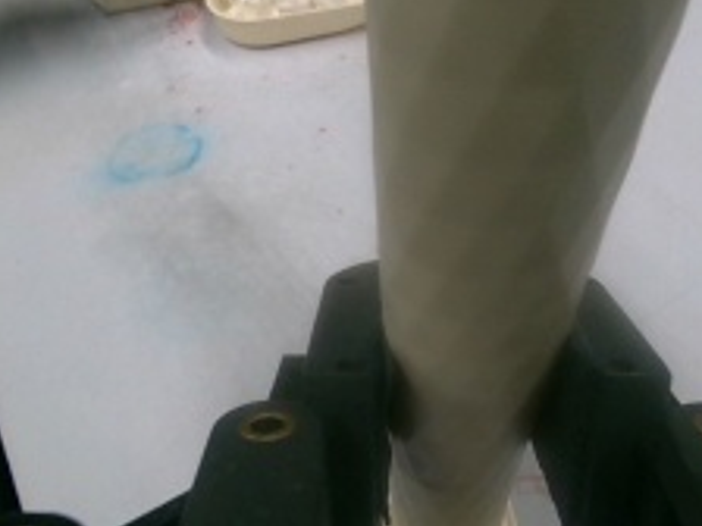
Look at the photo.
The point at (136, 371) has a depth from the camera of 26.9cm.
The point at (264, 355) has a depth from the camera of 26.4cm.
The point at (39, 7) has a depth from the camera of 46.8cm.
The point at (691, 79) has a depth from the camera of 33.7cm.
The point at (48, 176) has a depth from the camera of 35.4cm.
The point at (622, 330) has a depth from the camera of 8.3cm.
